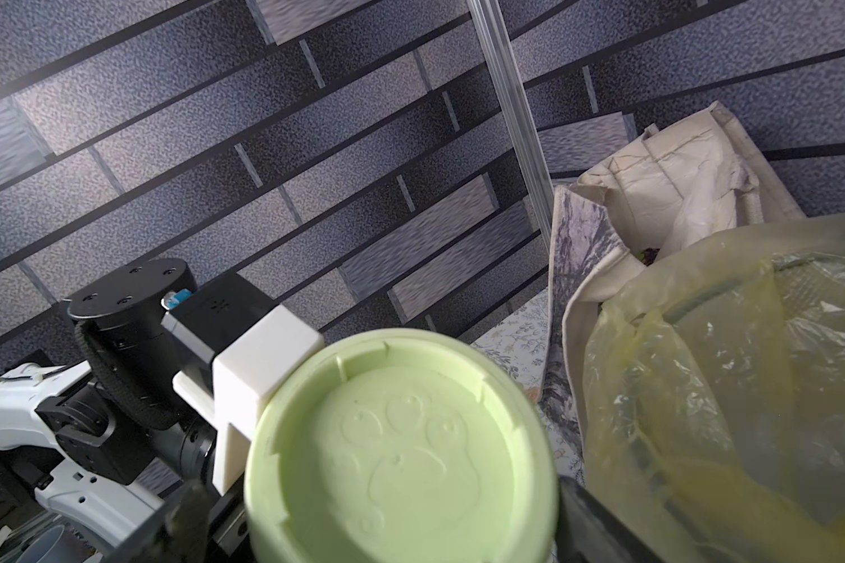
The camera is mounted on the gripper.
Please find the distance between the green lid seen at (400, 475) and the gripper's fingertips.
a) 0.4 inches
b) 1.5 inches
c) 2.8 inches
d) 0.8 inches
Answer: a
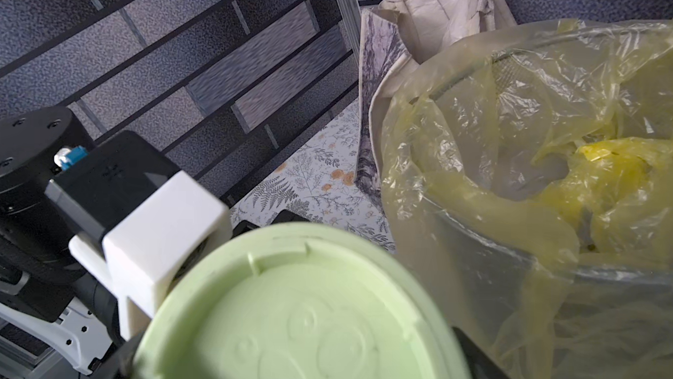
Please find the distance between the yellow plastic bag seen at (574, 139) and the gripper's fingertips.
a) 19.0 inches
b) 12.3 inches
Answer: b
